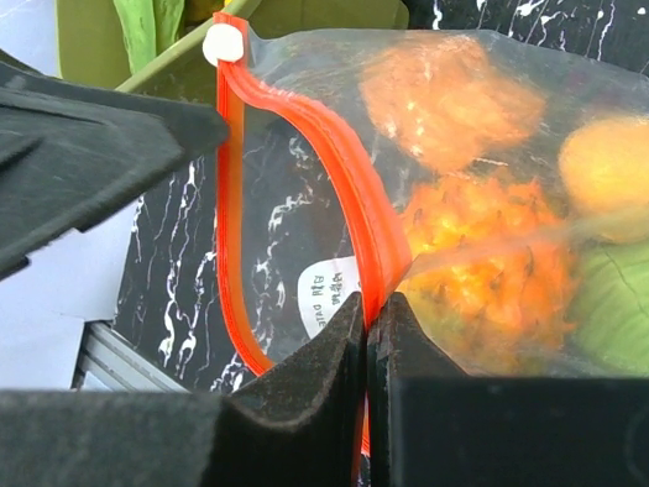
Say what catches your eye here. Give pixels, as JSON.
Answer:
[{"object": "zipper", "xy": [352, 187]}, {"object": "zip-top bag", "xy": [284, 223]}]

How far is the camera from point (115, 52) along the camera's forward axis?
506 mm

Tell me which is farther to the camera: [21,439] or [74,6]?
[74,6]

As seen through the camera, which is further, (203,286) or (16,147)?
(203,286)

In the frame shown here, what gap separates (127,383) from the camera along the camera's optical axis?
0.697 meters

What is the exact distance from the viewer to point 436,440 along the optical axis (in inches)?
1.40

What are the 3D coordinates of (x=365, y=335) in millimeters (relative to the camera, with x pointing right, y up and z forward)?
(10, -22, 128)

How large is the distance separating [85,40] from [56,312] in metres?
0.372

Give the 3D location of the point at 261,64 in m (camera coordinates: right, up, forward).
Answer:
(-0.024, 0.070, 0.214)

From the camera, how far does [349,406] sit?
10.3 cm

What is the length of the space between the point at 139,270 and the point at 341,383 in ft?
2.126

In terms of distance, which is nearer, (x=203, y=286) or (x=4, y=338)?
(x=203, y=286)

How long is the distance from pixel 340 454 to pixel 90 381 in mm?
749

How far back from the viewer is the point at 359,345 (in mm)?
119

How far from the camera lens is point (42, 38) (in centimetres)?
62.0

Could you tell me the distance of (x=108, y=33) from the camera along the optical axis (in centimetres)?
50.8

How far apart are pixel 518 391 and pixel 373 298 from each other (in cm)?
9.9

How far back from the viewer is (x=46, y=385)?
2.451 ft
